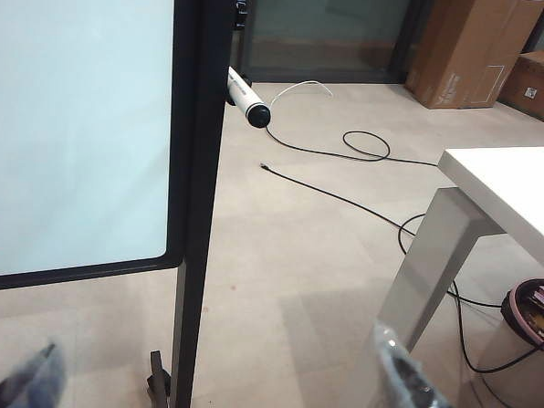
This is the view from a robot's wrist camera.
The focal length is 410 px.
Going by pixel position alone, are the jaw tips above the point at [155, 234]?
no

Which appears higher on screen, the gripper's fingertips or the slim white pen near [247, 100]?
the slim white pen near [247, 100]

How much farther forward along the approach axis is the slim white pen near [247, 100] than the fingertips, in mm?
about 193 millimeters

